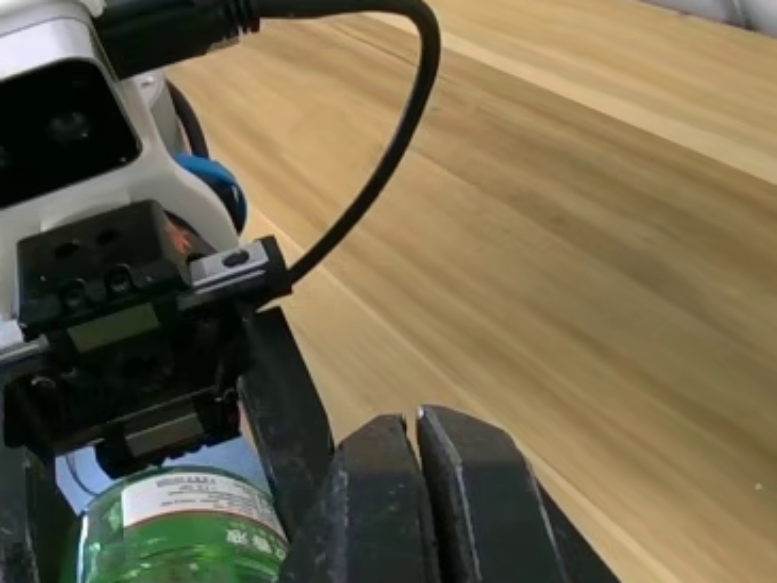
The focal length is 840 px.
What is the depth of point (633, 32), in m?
0.36
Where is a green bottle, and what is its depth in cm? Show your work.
Pixel: (167, 530)
Endpoints: (62, 578), (272, 507)
Apparent size = sqrt((272 - 62)**2 + (578 - 507)**2) = 222 px
Physical size ~ 3.8 cm
Distance = focal length * physical size / apparent size = 840 * 3.8 / 222 = 14.4 cm
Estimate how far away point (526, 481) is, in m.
0.08
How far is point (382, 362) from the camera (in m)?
0.39
